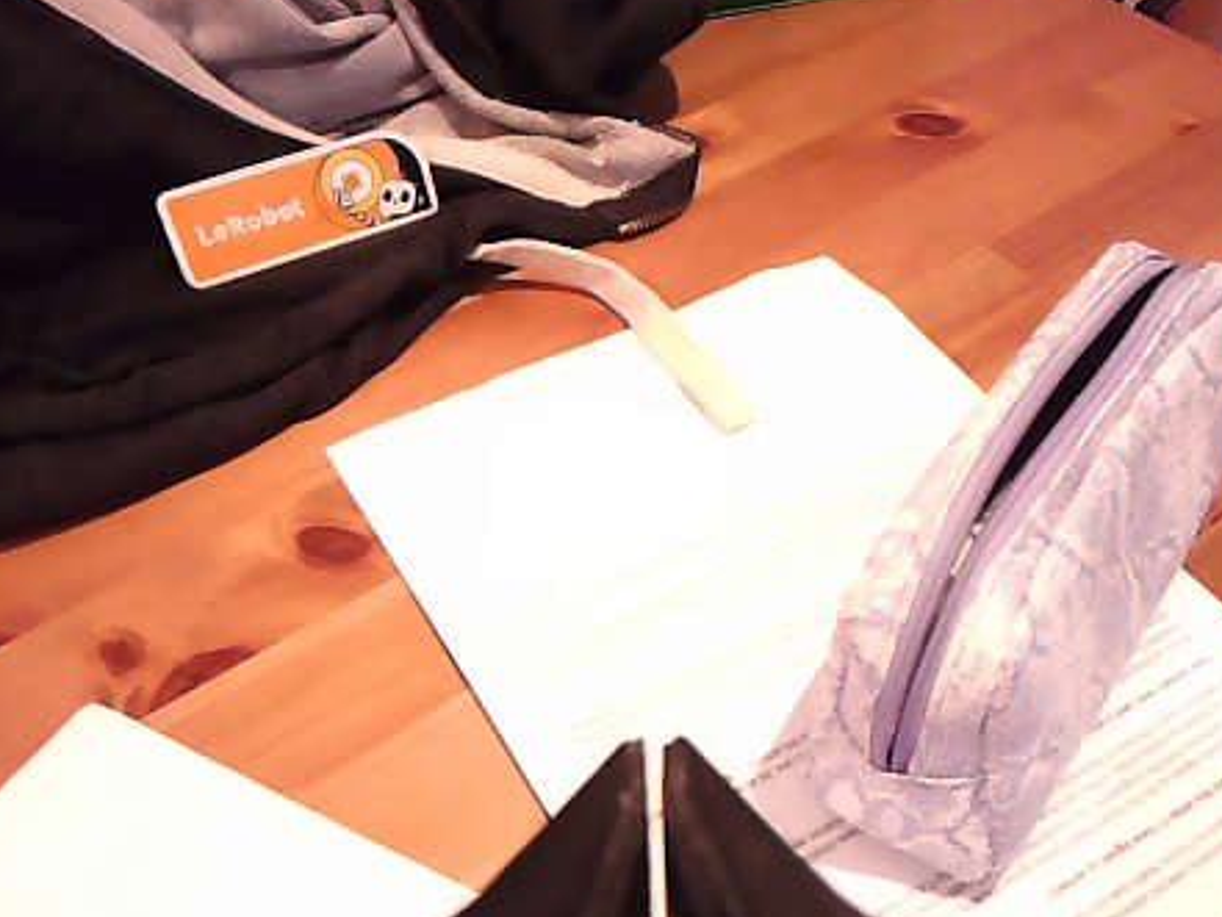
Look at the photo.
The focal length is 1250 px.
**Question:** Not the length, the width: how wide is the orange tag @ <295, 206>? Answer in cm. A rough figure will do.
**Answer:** 4 cm

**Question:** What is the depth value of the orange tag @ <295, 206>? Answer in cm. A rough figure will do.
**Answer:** 47 cm

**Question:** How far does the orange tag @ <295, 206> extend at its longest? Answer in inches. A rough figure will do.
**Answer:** 4 in

